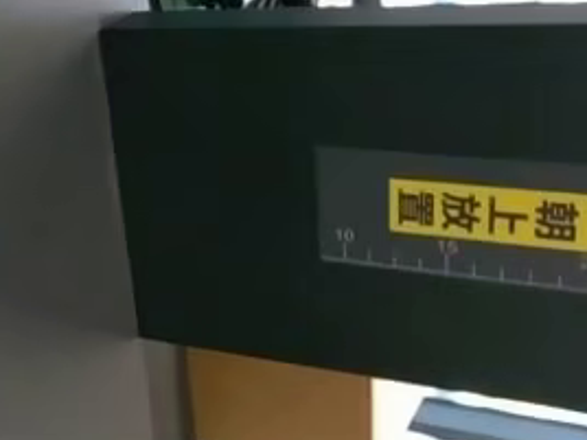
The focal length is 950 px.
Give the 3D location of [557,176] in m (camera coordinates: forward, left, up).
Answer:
(0.326, -0.082, 0.014)

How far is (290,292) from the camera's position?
379mm

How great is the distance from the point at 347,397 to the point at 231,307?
0.397ft

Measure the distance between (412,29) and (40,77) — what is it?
5.16 inches

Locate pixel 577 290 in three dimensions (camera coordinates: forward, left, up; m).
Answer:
(0.339, -0.091, -0.023)

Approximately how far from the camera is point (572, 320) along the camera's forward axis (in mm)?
344

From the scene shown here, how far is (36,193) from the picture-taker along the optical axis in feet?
1.115

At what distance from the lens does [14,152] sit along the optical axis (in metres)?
0.324

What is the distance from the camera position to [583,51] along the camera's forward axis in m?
0.309

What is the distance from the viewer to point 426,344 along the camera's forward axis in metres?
0.367

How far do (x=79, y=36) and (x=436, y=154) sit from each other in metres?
0.141

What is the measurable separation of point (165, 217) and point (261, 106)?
6.8 centimetres

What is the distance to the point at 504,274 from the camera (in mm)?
346

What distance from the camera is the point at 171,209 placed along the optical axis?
38.4cm

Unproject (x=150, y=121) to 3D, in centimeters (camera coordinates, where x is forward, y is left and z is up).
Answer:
(37.3, 5.7, 3.9)

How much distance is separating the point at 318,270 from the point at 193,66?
9.0 centimetres

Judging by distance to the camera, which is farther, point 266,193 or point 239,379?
point 239,379

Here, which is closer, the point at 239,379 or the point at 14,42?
the point at 14,42

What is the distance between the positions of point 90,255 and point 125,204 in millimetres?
28

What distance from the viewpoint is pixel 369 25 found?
0.329 m
